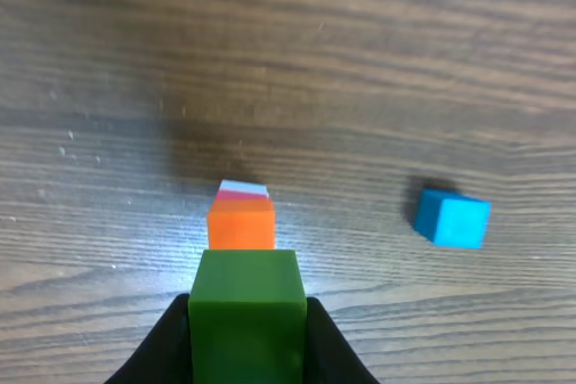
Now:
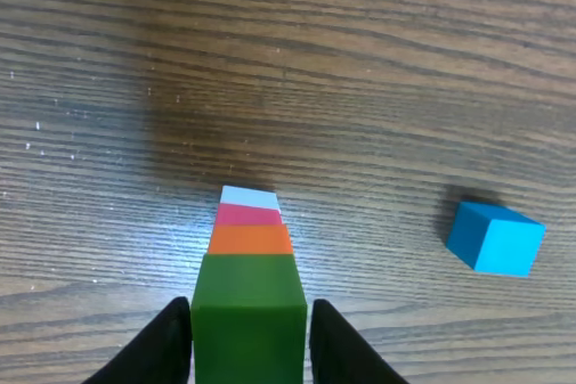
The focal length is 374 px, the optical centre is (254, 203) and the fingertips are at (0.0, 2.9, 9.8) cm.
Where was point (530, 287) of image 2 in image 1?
[491, 265]
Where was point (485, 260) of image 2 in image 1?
[441, 234]
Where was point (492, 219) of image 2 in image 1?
[444, 199]
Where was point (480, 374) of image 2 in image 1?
[456, 349]
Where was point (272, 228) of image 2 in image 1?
[262, 213]
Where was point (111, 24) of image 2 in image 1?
[132, 54]
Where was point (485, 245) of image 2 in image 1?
[440, 222]
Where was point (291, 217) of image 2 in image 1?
[279, 206]
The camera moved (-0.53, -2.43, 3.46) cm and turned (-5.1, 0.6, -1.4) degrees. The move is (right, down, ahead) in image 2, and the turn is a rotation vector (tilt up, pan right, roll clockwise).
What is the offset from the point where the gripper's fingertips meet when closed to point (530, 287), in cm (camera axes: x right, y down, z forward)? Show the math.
Match in image 1: (491, 265)
Lens distortion: small
With the camera's turn undone = (491, 265) rotated by (5.1, -0.6, 1.4) degrees = (482, 237)
Shift in y = 237 - 287 = -50 px
Pixels from centre = 237 - 203 = 34 px
Depth = (focal length · move down - pixels from centre · move ahead) / shift = (374 · (-2.43) - 34 · 3.46) / (-50) = (-908.82 - 117.64) / (-50) = -1026.46 / (-50) = 20.5 cm
Right of the camera ≈ 15.3 cm
Down from the camera ≈ 4.7 cm
From the fingertips = (right, down, depth) - fingertips = (15.3, 4.7, 20.5) - (0.0, 2.9, 9.8) = (15.3, 1.8, 10.7) cm
Between the fingers? no
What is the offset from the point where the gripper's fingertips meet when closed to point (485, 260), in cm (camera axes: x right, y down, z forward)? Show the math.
Match in image 1: (441, 234)
Lens distortion: small
With the camera's turn undone = (441, 234) rotated by (5.1, -0.6, 1.4) degrees = (435, 205)
Shift in y = 205 - 260 = -55 px
Pixels from centre = 205 - 203 = 2 px
Depth = (focal length · move down - pixels from centre · move ahead) / shift = (374 · (-2.43) - 2 · 3.46) / (-55) = (-908.82 - 6.92) / (-55) = -915.74 / (-55) = 16.6 cm
Right of the camera = (x - centre x) · depth / focal length = (485 - 254) · 16.6 / 374 = 10.3 cm
Down from the camera = (y - centre y) · depth / focal length = (260 - 203) · 16.6 / 374 = 2.5 cm
From the fingertips = (right, down, depth) - fingertips = (10.3, 2.5, 16.6) - (0.0, 2.9, 9.8) = (10.3, -0.4, 6.8) cm
Between the fingers? no
